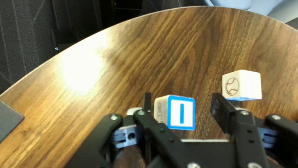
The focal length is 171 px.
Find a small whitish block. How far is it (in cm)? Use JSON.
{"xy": [175, 112], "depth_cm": 15.3}
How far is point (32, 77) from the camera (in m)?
0.146
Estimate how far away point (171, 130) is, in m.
0.182
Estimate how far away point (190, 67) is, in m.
0.203
